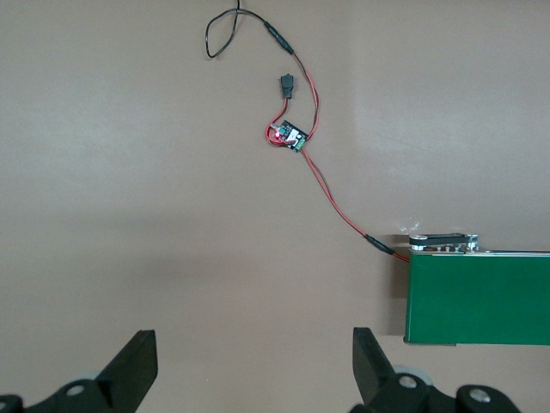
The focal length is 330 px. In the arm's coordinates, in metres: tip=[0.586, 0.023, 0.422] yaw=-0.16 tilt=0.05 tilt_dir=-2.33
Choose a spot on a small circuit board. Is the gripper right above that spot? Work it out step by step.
Small circuit board: pixel (290, 135)
Going straight down, the gripper lands at: (278, 213)
Error right in the picture ≈ 0.024 m
Error up in the picture ≈ 0.136 m
Picture right, in the arm's axes = (cos(yaw), sin(yaw)) = (cos(-0.16), sin(-0.16)) = (0.987, -0.159)
Picture up, in the arm's axes = (-sin(yaw), cos(yaw)) = (0.159, 0.987)
Move = error right · picture right + error up · picture up = 0.024 · (0.987, -0.159) + 0.136 · (0.159, 0.987) = (0.045, 0.130) m
Target = tip + move = (0.586, 0.023) + (0.045, 0.130) = (0.631, 0.153) m
Length of the move = √(0.045² + 0.130²) = 0.138 m
Lined up (within 0.02 m)? 0.138 ≥ 0.02, so no
